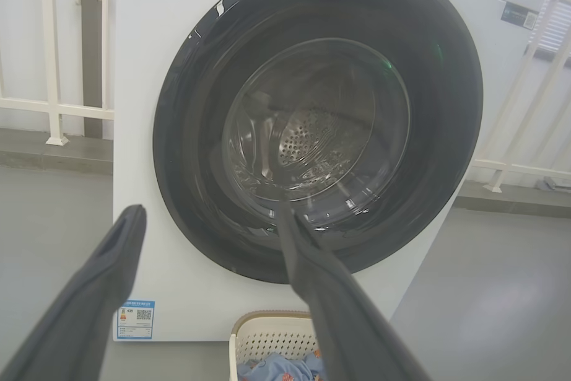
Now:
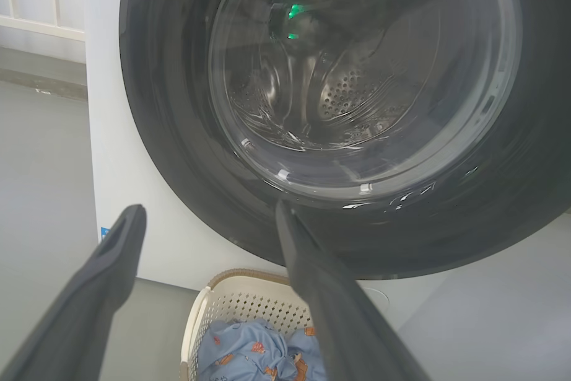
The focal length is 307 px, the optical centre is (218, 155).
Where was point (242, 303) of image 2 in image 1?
[257, 342]
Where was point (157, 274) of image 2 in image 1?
[176, 332]
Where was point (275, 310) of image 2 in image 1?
[286, 342]
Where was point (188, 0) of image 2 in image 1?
[210, 98]
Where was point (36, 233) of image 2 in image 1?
[30, 322]
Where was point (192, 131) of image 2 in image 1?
[213, 198]
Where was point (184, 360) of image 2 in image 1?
out of view
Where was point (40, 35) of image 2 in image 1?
out of view
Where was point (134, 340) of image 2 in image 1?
out of view
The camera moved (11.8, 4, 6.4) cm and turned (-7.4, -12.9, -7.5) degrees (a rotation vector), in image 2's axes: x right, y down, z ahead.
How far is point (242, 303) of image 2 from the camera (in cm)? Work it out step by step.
Same point in image 1: (257, 342)
Lens distortion: small
With the camera's turn undone = (257, 342) rotated by (7.4, 12.9, 7.5) degrees = (303, 306)
Shift in x = 303 − 242 = 61 px
Pixels from centre = 303 − 218 = 85 px
Depth = (focal length × move right − pixels from centre × move ahead) / shift = (307 × 11.8 − 85 × 6.4) / 61 = (3622.6 − 544) / 61 = 3078.6 / 61 = 50.5 cm
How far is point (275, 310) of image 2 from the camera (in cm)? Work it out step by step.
Same point in image 1: (286, 342)
Lens distortion: small
With the camera's turn undone = (286, 342) rotated by (7.4, 12.9, 7.5) degrees = (332, 313)
Shift in x = 332 − 275 = 57 px
Pixels from centre = 332 − 218 = 114 px
Depth = (focal length × move right − pixels from centre × move ahead) / shift = (307 × 11.8 − 114 × 6.4) / 57 = (3622.6 − 729.6) / 57 = 2893 / 57 = 50.8 cm
